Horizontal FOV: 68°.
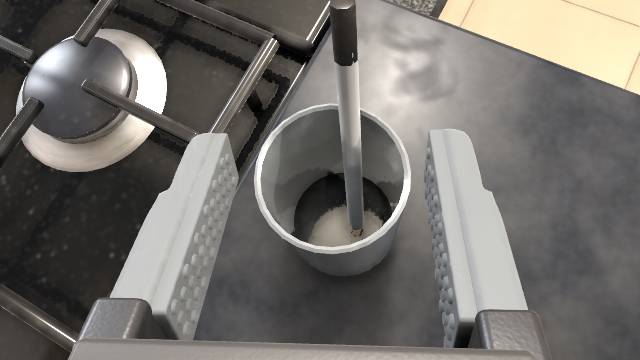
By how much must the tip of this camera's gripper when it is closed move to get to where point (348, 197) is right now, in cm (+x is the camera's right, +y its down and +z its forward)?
(1.1, 1.5, 9.2)

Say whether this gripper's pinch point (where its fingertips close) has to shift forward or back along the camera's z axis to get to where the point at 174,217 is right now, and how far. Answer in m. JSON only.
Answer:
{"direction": "back", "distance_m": 0.026}

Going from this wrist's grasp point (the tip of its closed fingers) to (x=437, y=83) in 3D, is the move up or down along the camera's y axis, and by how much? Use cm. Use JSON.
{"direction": "up", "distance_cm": 5.1}

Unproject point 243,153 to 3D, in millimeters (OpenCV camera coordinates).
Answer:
(-50, -17, 310)

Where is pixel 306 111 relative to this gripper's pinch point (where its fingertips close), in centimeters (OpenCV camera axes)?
(-0.8, -2.0, 5.7)

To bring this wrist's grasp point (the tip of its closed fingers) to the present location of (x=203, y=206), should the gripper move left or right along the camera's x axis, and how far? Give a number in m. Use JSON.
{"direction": "left", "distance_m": 0.029}

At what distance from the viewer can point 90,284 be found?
0.968 ft

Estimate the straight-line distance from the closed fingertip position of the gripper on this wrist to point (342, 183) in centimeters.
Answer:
13.6

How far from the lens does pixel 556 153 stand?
10.40 inches

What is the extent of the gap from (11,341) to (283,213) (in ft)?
0.659

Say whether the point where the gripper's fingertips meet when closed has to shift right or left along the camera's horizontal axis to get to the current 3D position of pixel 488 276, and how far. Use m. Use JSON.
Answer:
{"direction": "right", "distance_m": 0.029}

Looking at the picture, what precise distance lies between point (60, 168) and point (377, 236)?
0.816 ft

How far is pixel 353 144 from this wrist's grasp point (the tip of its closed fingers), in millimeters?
60

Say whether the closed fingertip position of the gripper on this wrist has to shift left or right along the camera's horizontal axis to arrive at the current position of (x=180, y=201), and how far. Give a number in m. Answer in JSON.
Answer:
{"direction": "left", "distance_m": 0.034}

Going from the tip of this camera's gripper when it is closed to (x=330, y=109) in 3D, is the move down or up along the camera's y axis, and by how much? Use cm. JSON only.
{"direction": "up", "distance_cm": 2.1}

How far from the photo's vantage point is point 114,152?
315 mm

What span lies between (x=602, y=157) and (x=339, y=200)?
148mm

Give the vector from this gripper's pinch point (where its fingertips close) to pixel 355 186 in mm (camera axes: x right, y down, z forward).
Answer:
(14, 10, 82)

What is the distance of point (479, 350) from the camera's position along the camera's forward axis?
0.220ft

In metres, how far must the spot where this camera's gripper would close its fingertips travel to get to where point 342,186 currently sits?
0.135
